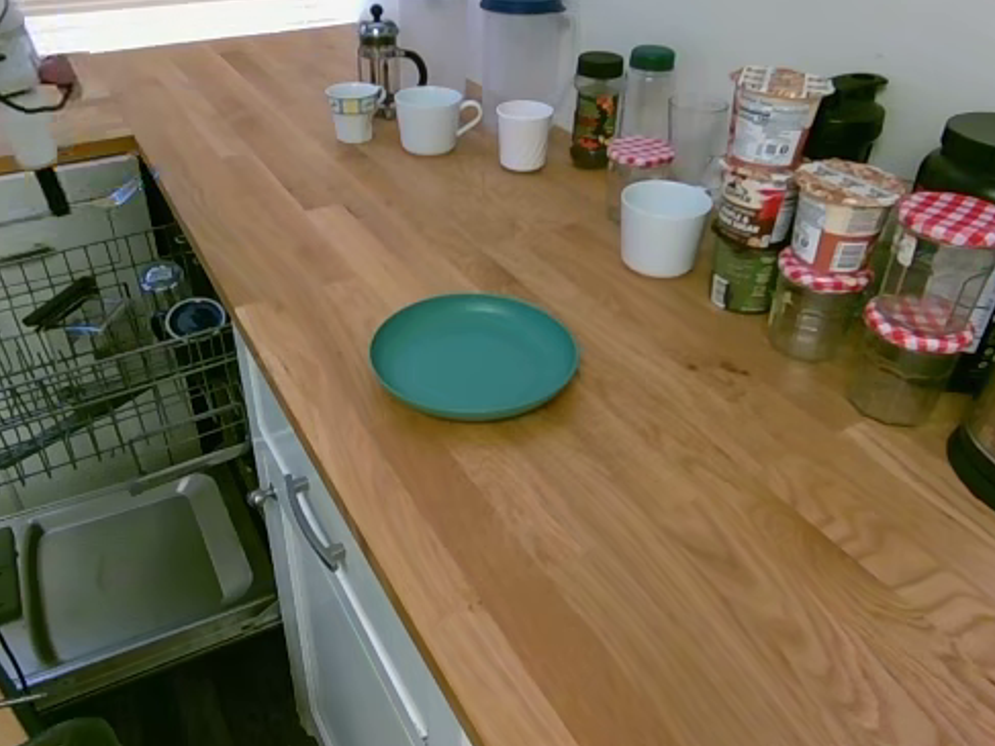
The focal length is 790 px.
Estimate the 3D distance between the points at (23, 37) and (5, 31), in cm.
2.2
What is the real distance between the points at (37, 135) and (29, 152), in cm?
2.0
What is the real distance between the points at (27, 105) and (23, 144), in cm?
4.0
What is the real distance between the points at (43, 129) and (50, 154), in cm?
2.7
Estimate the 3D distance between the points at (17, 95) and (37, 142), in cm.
4.9
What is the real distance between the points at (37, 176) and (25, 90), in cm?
13.5
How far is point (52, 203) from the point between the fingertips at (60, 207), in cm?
1.8
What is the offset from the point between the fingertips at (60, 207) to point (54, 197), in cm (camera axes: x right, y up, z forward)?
0.3, 0.9, -2.1
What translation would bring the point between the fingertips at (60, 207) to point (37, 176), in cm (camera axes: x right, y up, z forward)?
-0.2, 2.9, -4.9
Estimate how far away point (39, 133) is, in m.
0.822
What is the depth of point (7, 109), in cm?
80.2
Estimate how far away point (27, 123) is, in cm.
81.3
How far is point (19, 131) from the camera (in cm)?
81.2
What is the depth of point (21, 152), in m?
0.822
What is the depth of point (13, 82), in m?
0.795
